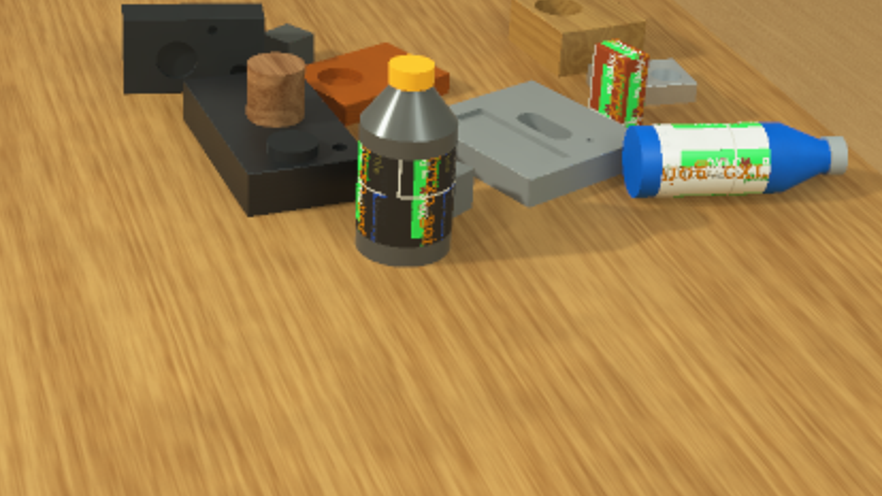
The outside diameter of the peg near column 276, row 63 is 0.04 metres.
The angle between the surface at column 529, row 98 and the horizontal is 0 deg.
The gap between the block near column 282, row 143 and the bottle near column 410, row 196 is 0.03 metres.
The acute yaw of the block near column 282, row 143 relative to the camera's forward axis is 25 deg.
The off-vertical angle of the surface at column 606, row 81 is 0 deg.
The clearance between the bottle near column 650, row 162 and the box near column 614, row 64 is 0.07 metres.
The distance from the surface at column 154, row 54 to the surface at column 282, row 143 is 0.20 metres.
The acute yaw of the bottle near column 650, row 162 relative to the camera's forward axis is 79 deg.
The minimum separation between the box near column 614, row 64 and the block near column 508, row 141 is 0.02 metres.
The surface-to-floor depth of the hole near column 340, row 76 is 0.01 metres.
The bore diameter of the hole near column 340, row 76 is 0.04 metres.
